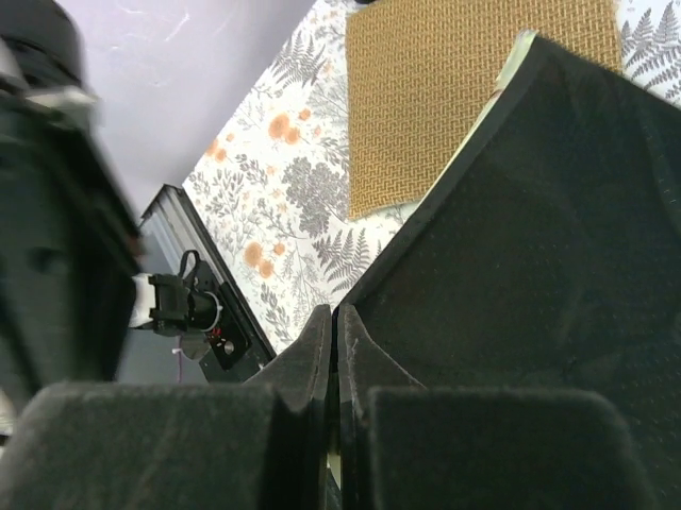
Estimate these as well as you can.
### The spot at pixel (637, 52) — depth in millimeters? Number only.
428

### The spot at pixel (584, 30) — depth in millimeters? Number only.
452

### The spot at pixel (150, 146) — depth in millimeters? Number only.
769

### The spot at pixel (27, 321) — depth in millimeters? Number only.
135

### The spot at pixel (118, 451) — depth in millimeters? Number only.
31

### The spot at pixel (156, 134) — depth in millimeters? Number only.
760

